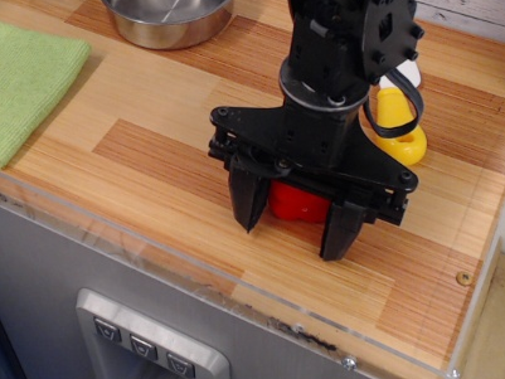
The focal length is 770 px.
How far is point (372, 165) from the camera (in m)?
0.358
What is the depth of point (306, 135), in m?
0.346
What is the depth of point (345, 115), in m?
0.331
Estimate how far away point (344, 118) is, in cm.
33.2
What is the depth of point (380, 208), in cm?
36.7
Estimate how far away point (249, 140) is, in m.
0.367
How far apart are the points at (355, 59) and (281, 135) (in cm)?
5.9
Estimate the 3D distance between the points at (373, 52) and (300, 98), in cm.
3.9
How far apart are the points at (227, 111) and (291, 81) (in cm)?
5.7
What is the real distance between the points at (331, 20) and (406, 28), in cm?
3.0
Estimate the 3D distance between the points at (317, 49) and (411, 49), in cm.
4.3
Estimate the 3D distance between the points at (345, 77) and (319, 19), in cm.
2.7
